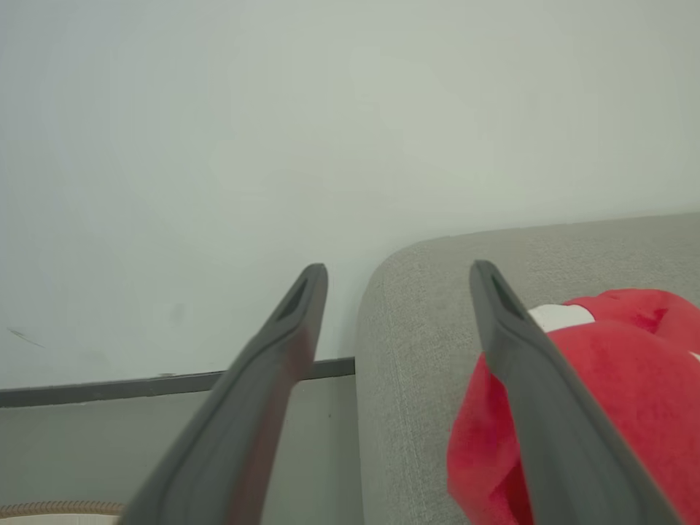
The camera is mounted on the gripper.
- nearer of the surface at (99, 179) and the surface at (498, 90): the surface at (498, 90)
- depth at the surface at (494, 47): 353 millimeters
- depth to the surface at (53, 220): 473 millimeters
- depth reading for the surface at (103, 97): 387 millimeters
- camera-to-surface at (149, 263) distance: 516 millimeters
